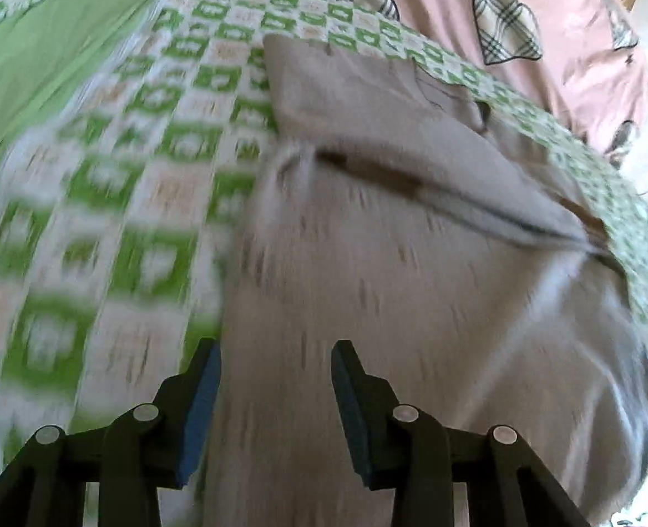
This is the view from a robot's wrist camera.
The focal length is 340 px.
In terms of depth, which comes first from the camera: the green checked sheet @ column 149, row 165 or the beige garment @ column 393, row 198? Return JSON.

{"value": "green checked sheet"}

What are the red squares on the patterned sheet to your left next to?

The squares on that sheet are green rather than red, and they sit next to whitish ones.

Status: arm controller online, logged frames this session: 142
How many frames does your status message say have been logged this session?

The status message says 142 frames have been logged.

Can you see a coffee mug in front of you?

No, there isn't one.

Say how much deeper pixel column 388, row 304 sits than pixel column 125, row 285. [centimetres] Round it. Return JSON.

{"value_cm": 5}

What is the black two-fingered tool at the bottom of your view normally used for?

It is normally used for gripping and picking up objects.

